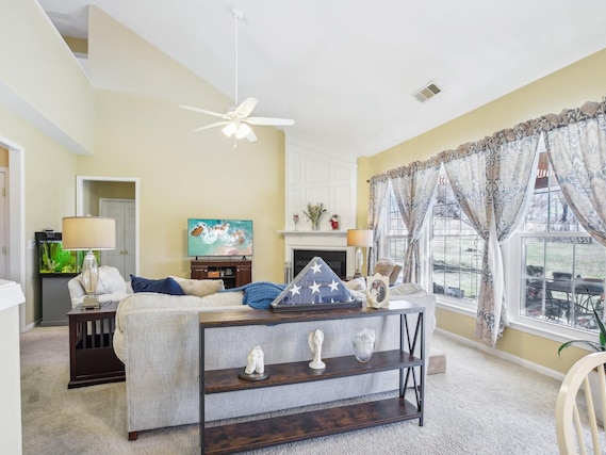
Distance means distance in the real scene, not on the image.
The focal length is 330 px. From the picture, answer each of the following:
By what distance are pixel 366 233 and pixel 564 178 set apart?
2.56 meters

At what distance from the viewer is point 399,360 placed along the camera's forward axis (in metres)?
2.20

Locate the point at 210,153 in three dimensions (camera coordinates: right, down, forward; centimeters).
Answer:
(-174, -137, 605)

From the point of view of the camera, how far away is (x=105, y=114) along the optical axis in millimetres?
5525

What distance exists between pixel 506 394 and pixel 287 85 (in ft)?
14.5

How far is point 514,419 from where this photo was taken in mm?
2295

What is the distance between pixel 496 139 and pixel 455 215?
1.09 meters

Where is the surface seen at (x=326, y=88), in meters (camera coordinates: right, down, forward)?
(0.31, -1.89, 4.48)

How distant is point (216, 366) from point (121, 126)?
5.18 metres

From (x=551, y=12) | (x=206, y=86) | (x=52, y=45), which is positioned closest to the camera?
(x=551, y=12)

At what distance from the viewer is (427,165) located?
14.5 ft

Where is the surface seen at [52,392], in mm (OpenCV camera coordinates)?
(-1934, 1274, 2450)

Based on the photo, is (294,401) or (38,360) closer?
(294,401)

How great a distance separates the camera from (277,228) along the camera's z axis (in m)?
6.36

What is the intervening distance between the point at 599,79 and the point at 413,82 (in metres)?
1.60

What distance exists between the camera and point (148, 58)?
224 inches

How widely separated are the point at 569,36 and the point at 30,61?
16.9 feet

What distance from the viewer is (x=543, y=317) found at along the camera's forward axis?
10.4 feet

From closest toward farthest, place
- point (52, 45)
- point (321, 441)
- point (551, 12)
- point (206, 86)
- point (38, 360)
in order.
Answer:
point (321, 441) < point (551, 12) < point (38, 360) < point (52, 45) < point (206, 86)

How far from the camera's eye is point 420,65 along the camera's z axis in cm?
349

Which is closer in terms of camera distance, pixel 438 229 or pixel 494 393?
pixel 494 393

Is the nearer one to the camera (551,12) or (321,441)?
(321,441)

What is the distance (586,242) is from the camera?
2.85 meters
